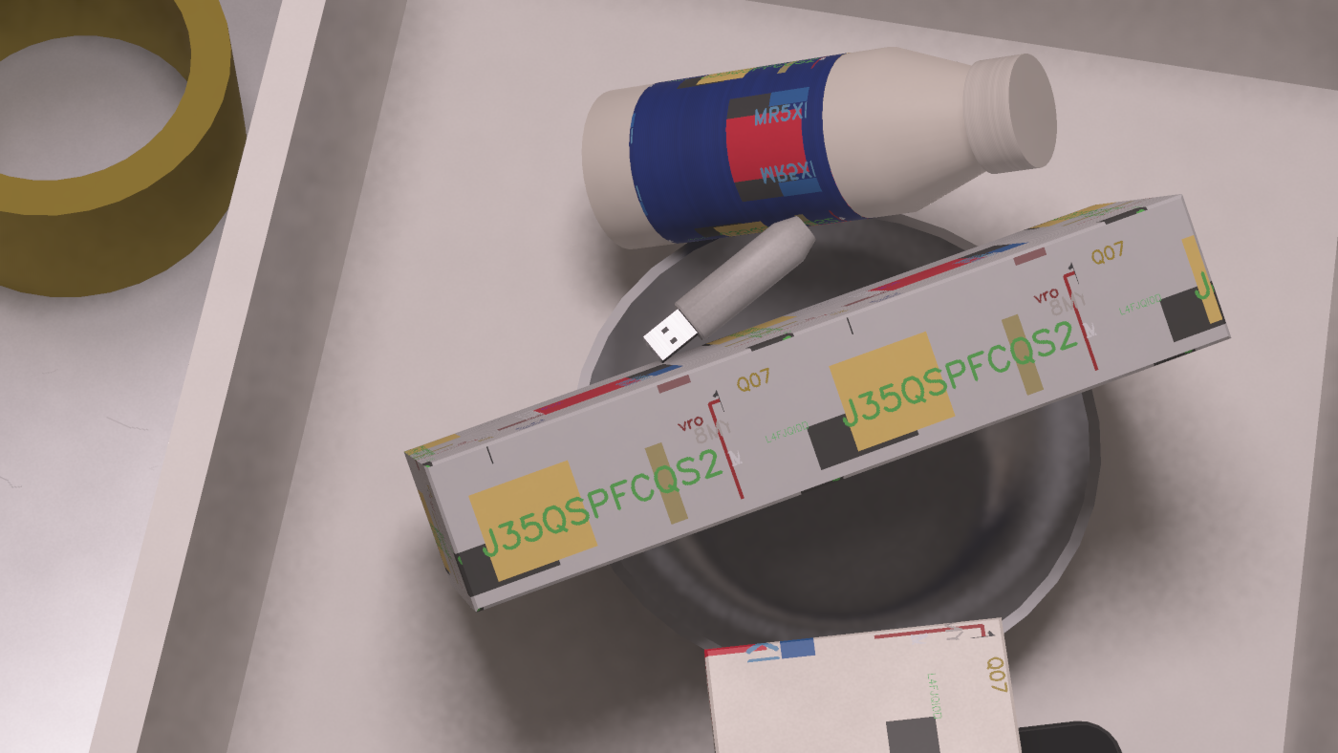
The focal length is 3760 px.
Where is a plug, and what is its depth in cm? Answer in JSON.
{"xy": [732, 287], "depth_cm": 97.3}
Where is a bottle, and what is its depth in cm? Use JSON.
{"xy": [808, 142], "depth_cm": 98.5}
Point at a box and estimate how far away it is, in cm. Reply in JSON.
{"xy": [815, 397], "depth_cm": 90.8}
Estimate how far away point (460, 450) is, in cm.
90.6
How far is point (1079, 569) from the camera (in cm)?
102.8
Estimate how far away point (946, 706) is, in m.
0.915
